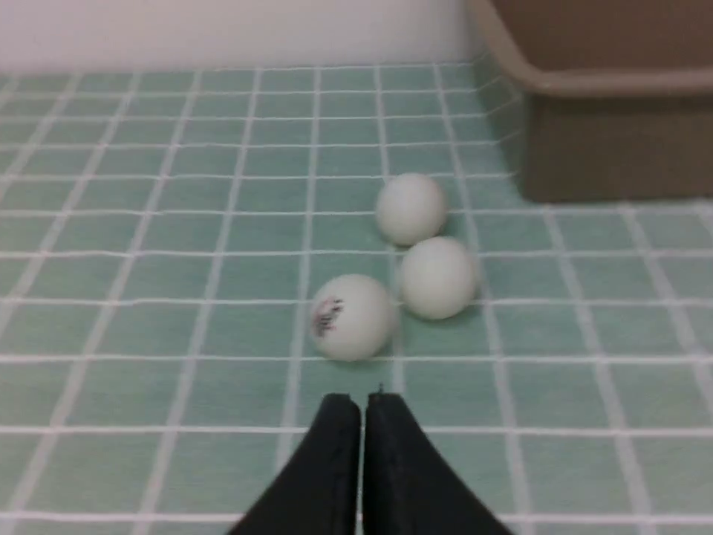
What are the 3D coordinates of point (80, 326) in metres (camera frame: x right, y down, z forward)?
(-0.129, 0.028, 0.312)

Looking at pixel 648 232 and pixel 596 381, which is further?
pixel 648 232

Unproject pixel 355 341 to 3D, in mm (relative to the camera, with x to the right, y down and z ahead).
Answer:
(-1, 33, 300)

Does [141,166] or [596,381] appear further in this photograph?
[141,166]

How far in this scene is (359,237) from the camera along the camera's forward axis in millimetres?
383

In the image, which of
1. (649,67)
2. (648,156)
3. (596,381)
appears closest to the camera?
(596,381)

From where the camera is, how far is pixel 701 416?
0.31 metres

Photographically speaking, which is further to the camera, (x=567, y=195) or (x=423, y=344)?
(x=567, y=195)

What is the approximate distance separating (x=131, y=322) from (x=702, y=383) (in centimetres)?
27.3

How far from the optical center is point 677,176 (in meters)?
0.41

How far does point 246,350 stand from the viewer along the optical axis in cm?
31.0

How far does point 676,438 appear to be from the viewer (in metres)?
0.30

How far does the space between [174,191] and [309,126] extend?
118mm

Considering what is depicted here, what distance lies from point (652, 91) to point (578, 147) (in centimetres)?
4.9

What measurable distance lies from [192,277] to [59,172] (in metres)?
0.14

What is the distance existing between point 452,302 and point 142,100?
0.982 ft

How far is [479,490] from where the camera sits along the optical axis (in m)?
0.27

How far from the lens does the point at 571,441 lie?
289 mm

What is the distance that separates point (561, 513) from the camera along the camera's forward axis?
264 millimetres

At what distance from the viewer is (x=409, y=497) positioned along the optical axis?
0.08 metres

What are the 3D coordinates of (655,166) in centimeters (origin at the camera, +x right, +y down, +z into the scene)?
(17.6, -6.0, 39.8)

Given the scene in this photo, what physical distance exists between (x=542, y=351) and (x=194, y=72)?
0.36m

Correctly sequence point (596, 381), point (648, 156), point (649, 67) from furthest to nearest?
point (649, 67) → point (648, 156) → point (596, 381)
